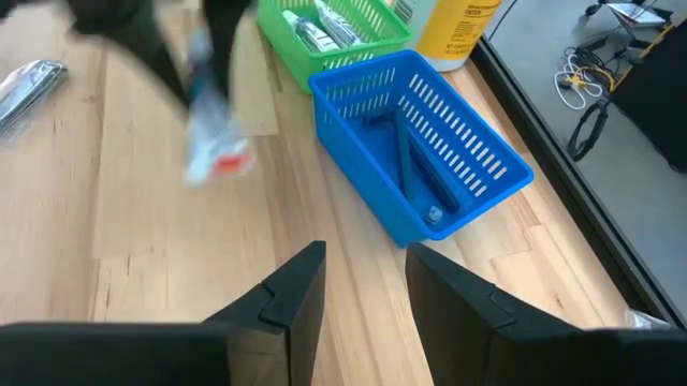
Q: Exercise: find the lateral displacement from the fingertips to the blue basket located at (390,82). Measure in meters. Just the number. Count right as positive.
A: 0.034
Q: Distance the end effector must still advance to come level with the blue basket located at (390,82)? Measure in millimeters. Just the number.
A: 235
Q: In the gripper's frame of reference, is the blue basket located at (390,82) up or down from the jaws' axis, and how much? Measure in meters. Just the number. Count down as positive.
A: -0.041
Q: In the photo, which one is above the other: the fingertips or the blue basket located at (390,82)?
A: the blue basket located at (390,82)
